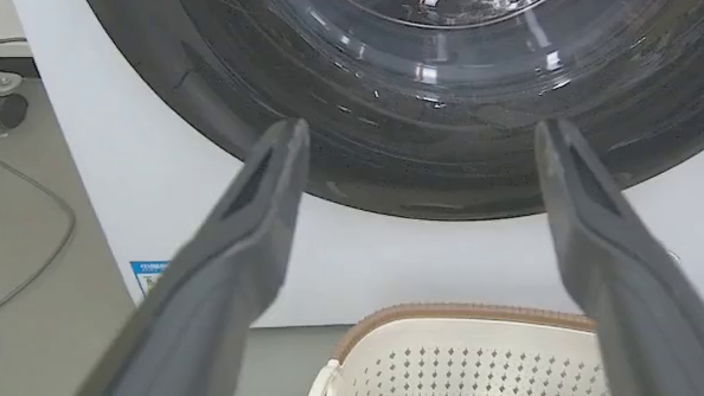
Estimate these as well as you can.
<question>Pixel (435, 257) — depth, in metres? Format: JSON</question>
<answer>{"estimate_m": 0.563}</answer>
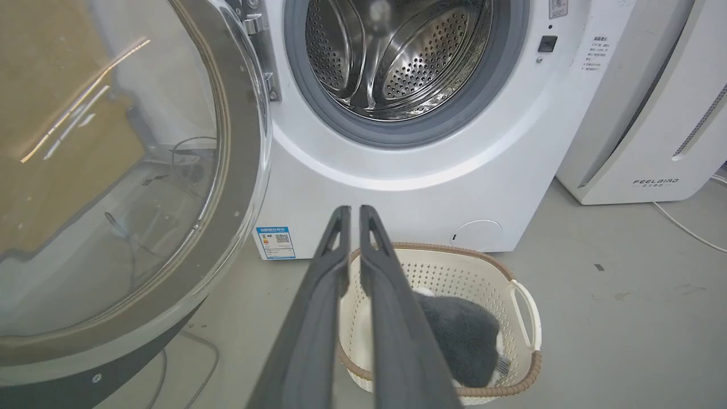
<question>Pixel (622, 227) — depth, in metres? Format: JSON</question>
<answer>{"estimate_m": 0.753}</answer>
